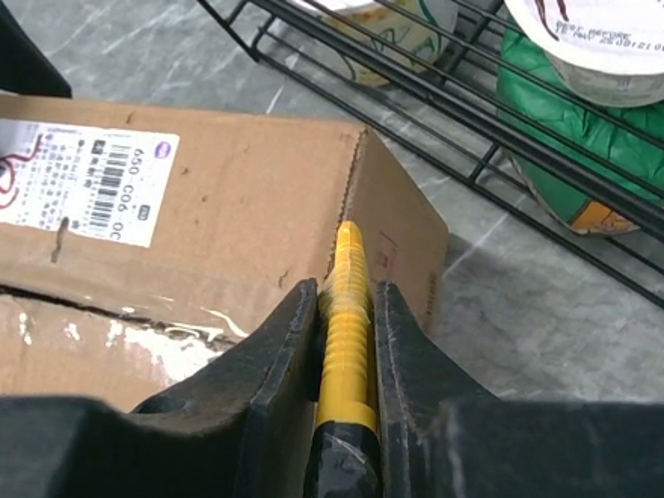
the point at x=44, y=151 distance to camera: 283 millimeters
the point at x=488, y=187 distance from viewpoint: 392 millimeters
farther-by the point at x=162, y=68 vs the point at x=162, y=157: 262 millimeters
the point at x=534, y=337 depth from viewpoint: 363 millimeters
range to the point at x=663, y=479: 31 millimeters
